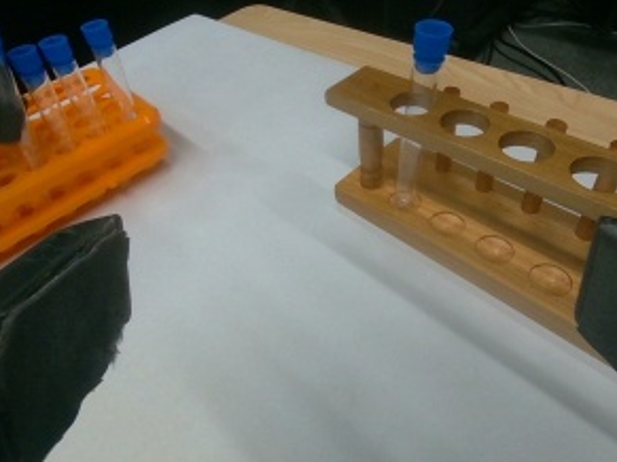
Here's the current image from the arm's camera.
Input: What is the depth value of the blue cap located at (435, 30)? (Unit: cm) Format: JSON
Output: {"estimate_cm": 20.5}
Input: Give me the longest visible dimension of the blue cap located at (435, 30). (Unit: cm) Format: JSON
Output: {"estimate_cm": 2.3}
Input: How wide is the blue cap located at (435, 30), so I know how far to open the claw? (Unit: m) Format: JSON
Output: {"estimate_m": 0.014}
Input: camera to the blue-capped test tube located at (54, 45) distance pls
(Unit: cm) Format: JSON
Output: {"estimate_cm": 27.2}
